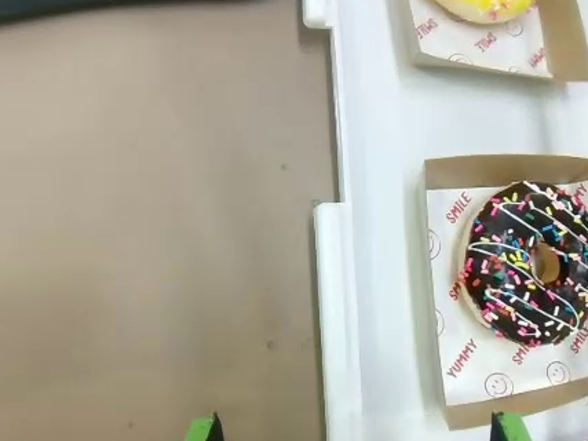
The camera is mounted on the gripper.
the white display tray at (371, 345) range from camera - 242 millimetres
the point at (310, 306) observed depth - 237 millimetres
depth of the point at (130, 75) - 245 millimetres
